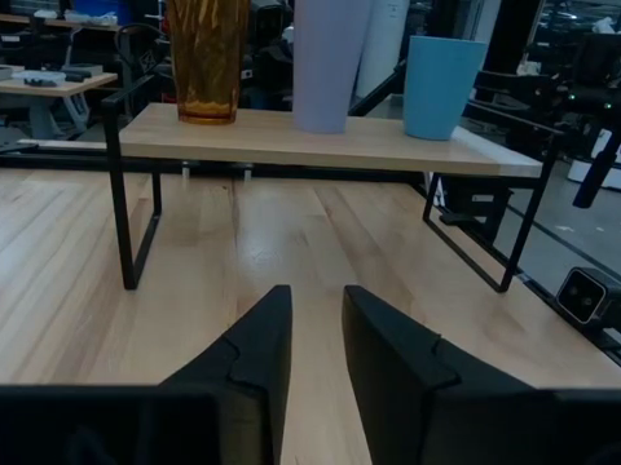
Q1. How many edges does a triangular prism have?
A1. A triangular prism has nine edges.

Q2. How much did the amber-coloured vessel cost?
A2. I can't tell its price from the photo.

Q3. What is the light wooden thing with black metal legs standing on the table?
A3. It's a small raised shelf with a wooden top and a black metal frame.

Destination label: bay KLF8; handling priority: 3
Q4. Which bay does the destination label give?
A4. Bay KLF8

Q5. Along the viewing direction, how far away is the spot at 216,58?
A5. Approximately 17.0 inches.

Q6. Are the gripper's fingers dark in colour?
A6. Yes, the gripper's fingers are black.

